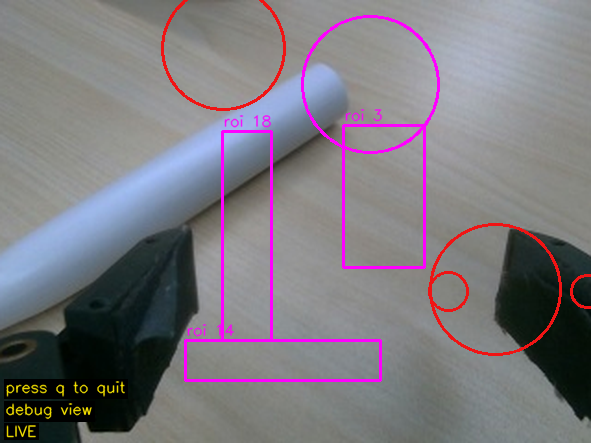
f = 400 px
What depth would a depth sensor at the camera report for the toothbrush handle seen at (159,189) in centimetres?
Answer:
about 14 cm
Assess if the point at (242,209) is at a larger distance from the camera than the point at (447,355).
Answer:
yes
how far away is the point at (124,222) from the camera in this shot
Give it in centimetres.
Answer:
about 14 cm
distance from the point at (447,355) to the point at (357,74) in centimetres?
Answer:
about 14 cm
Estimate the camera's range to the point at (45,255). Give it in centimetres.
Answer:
about 13 cm
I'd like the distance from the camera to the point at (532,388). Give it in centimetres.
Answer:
about 13 cm
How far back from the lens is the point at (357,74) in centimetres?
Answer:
about 21 cm
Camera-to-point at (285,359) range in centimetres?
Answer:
about 13 cm
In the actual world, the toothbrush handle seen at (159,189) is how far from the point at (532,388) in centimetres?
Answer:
about 14 cm
